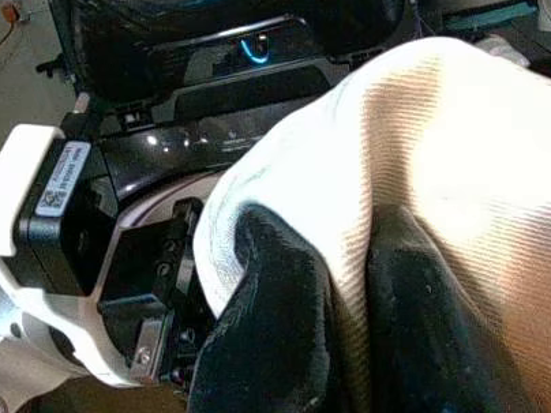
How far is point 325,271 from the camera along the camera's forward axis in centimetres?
7.2

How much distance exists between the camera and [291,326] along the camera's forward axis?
0.206 ft

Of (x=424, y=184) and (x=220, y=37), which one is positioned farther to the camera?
(x=220, y=37)

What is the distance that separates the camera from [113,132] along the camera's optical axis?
82.0 centimetres

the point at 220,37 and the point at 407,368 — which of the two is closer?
the point at 407,368

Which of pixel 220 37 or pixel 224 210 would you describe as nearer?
pixel 224 210

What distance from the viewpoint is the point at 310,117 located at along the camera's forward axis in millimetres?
95

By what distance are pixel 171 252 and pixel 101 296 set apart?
1.07 inches

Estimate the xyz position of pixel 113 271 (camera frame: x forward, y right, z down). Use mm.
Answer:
(196, -57, 23)

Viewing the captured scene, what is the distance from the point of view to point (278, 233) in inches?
3.11

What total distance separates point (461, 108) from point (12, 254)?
127 millimetres

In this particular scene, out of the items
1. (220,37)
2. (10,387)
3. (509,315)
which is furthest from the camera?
(220,37)

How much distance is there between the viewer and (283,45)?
696 millimetres

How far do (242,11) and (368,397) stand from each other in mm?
666

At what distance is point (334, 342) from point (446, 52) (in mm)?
51

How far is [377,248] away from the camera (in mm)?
75

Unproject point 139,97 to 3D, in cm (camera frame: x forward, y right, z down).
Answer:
(78.7, -19.5, -15.6)

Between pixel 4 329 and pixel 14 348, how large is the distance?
0.010 meters

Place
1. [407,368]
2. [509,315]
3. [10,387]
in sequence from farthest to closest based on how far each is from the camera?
[10,387]
[509,315]
[407,368]

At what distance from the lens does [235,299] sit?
0.070 metres

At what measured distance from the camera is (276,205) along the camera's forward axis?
8.6 centimetres

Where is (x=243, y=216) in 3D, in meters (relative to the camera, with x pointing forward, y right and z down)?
(0.091, -0.005, 0.001)

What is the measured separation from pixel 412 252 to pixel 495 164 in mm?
26
